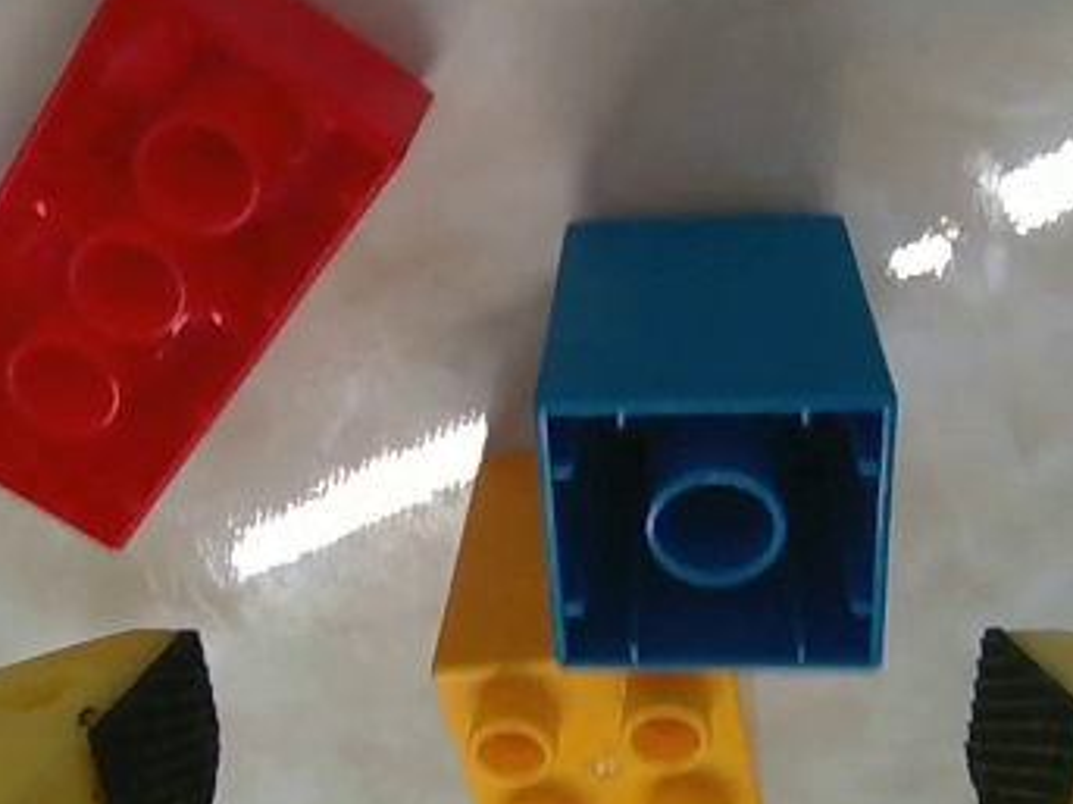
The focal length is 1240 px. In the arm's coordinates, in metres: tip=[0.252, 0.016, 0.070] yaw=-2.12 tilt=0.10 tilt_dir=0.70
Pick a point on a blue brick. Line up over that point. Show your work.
Blue brick: pixel (717, 386)
Going straight down, the gripper lands at: (619, 493)
Gap right in the image: about 0.009 m
Gap up in the image: about 0.014 m
Image right, in the arm's axes = (cos(yaw), sin(yaw)) = (cos(-2.12), sin(-2.12)) = (-0.522, -0.853)
Image up, in the arm's axes = (-sin(yaw), cos(yaw)) = (0.853, -0.522)
Move = gap right * image right + gap up * image up = 0.009 * (-0.522, -0.853) + 0.014 * (0.853, -0.522) = (0.007, -0.015) m
New position = tip + move = (0.252, 0.016) + (0.007, -0.015) = (0.259, 0.001) m
Length of the move = sqrt(0.007^2 + (-0.015)^2) = 0.017 m
Already lined up (within 0.02 m)? 0.017 < 0.02, so yes
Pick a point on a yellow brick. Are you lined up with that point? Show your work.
Yellow brick: pixel (592, 768)
Going straight down, the gripper lands at: (619, 493)
Gap right in the image: about -0.002 m
Gap up in the image: about -0.037 m
Image right, in the arm's axes = (cos(yaw), sin(yaw)) = (cos(-2.12), sin(-2.12)) = (-0.522, -0.853)
Image up, in the arm's axes = (-sin(yaw), cos(yaw)) = (0.853, -0.522)
Move = gap right * image right + gap up * image up = -0.002 * (-0.522, -0.853) + (-0.037) * (0.853, -0.522) = (-0.031, 0.021) m
New position = tip + move = (0.252, 0.016) + (-0.031, 0.021) = (0.221, 0.037) m
Length of the move = sqrt((-0.031)^2 + 0.021^2) = 0.037 m
Lined up (within 0.02 m)? 0.037 >= 0.02, so no
